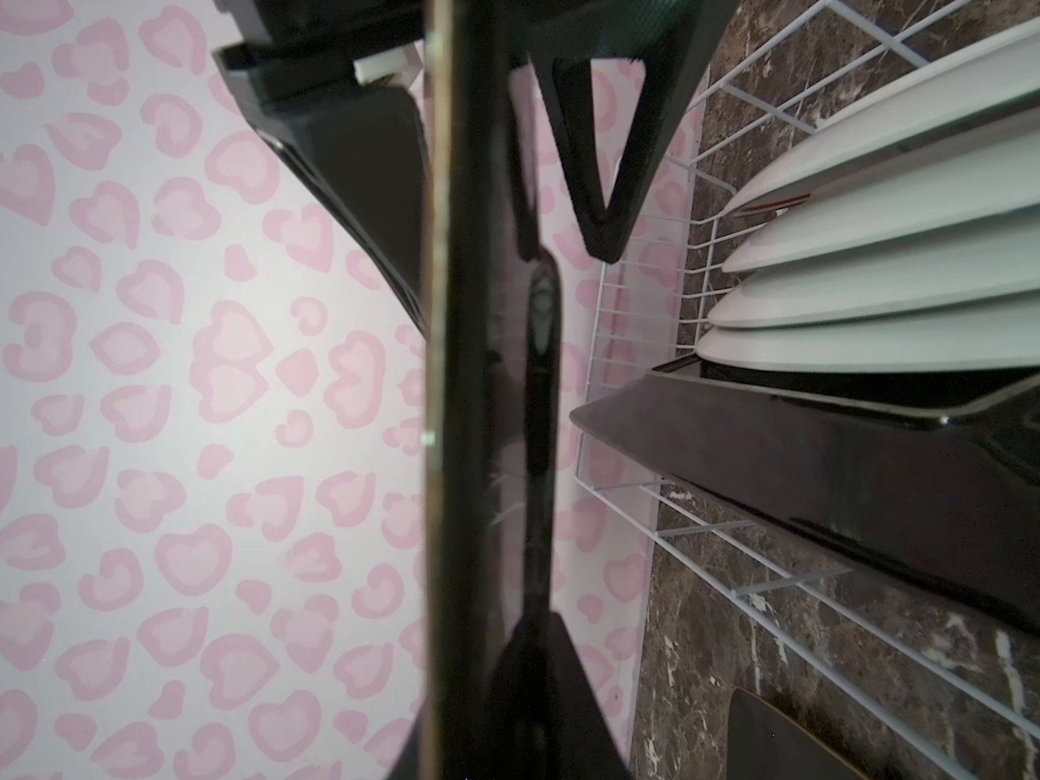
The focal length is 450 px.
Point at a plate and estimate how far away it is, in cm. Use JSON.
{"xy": [1035, 160], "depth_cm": 12.0}
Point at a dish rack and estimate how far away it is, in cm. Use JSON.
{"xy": [631, 349], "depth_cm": 56.6}
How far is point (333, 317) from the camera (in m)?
0.499
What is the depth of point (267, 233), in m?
0.486
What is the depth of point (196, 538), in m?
0.474
